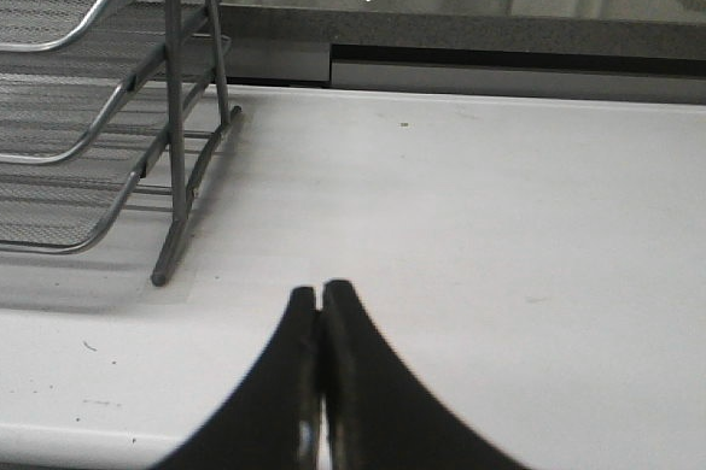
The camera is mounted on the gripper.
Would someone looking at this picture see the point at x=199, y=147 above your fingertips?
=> yes
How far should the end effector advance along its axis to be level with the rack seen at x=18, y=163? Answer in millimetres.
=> 201
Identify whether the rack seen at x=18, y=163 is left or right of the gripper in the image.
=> left
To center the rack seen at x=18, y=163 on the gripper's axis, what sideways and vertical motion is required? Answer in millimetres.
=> 163 to the left, then 40 down
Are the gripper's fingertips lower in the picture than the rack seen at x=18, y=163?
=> yes
